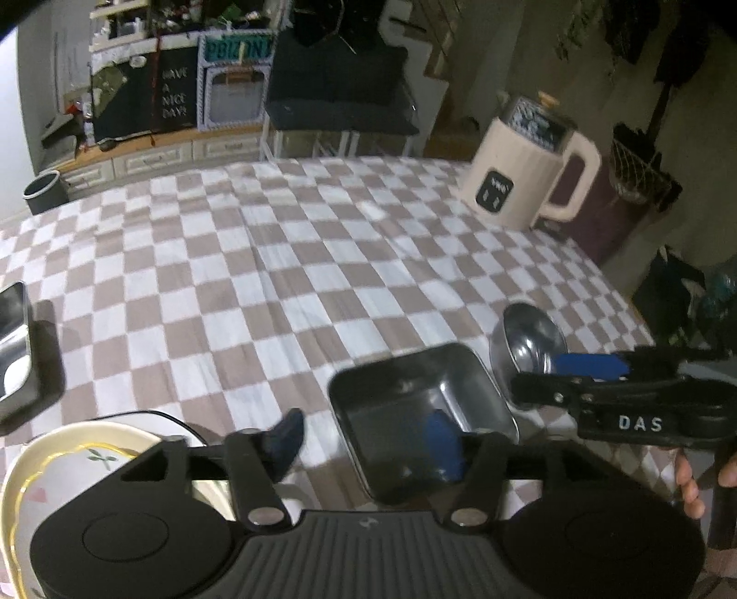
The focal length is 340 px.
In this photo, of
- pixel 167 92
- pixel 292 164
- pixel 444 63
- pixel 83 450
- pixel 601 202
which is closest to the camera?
pixel 83 450

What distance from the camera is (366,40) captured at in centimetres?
136.4

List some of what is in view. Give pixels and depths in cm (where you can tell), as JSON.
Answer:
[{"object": "checkered tablecloth", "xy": [299, 258], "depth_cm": 36.6}, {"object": "cream electric kettle", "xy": [524, 174], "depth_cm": 44.1}, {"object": "round steel bowl", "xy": [528, 345], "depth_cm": 36.2}, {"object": "dark round container", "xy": [43, 190]}, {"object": "square steel dish", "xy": [414, 405], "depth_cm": 29.2}]

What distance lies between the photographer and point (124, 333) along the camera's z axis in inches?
10.27

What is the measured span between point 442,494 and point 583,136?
52.3cm

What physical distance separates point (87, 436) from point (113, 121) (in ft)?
6.60

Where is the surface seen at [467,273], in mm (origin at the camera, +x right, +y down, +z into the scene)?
(127, -79, 420)

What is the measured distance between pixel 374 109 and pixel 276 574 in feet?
6.92

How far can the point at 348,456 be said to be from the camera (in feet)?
0.83

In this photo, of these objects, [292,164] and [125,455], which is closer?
[125,455]

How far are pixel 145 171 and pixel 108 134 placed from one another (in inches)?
13.62

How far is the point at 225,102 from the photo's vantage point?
142.7 cm

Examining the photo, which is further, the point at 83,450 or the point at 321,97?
the point at 321,97

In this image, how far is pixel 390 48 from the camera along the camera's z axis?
1445mm

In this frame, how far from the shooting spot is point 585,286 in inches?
19.28

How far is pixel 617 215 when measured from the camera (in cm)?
152.1

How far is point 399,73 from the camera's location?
160.6 centimetres

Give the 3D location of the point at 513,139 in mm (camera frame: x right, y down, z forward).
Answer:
(216, -291, 415)
